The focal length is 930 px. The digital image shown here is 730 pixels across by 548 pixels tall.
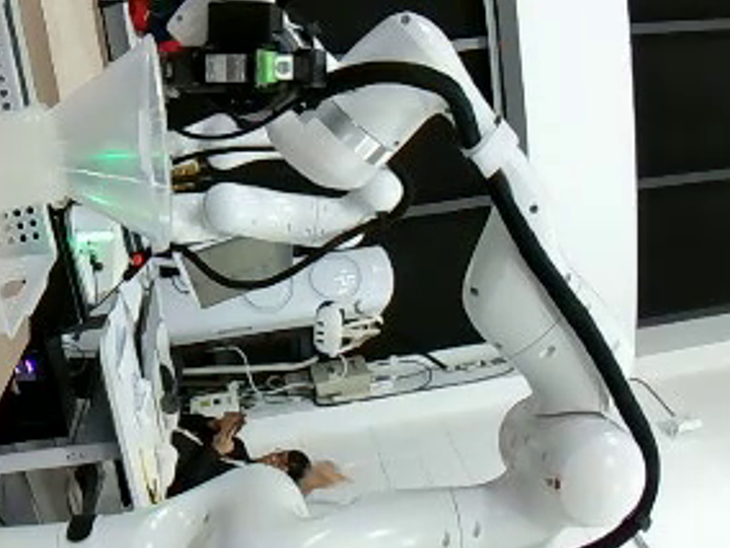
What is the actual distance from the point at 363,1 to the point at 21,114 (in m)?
4.567

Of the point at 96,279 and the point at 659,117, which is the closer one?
the point at 96,279

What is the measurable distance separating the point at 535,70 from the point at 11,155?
4.495 meters

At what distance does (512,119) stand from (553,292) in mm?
4183

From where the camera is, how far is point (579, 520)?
85.1 cm

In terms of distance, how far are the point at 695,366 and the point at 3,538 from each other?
472.1 centimetres

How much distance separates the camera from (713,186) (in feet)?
16.502

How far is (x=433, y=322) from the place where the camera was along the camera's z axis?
17.504 ft

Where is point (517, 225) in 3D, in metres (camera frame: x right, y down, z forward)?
(0.138, -0.045, 0.830)

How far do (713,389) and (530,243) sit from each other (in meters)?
4.334

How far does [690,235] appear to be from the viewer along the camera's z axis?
5.130m

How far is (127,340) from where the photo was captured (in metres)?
2.160

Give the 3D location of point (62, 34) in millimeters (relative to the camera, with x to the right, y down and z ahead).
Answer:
(-673, -554, 1992)

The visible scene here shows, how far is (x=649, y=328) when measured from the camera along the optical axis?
206.99 inches

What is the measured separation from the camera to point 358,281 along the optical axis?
12.359 ft

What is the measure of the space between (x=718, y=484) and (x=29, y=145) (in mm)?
4130

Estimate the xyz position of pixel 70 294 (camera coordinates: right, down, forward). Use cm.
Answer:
(-61.3, 3.9, 187.5)

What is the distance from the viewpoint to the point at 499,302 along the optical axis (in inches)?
33.90

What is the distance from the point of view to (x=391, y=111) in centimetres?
82.8
